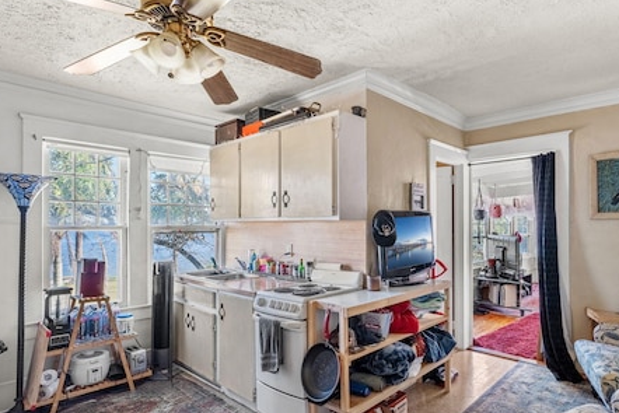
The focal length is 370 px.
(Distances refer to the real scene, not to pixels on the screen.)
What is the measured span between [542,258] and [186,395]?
3405 millimetres

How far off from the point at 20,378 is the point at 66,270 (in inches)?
34.9

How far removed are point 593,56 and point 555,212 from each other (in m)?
1.40

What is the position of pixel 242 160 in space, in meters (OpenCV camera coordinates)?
(-0.59, -0.41, 3.61)

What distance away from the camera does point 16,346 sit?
122 inches

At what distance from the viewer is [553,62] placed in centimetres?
260

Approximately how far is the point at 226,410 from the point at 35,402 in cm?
138

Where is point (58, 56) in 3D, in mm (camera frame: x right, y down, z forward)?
(-1721, -1024, 2890)

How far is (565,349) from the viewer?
3043mm

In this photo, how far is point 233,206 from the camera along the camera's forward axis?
370cm

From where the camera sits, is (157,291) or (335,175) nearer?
(335,175)

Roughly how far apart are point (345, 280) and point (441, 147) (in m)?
1.74

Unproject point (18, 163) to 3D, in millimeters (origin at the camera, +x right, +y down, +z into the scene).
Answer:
(-2259, -319, 3235)

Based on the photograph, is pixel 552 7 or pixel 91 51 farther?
pixel 91 51

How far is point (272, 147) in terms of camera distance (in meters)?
3.27

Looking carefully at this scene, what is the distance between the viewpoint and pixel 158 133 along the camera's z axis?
156 inches

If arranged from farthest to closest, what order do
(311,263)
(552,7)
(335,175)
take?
(311,263) > (335,175) > (552,7)

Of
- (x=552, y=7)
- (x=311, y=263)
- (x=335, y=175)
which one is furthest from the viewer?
(x=311, y=263)

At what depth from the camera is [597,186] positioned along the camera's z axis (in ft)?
10.1

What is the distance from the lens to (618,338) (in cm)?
249

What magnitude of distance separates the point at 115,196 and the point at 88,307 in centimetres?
103

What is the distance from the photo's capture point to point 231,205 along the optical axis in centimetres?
372

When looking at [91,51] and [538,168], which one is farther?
[538,168]
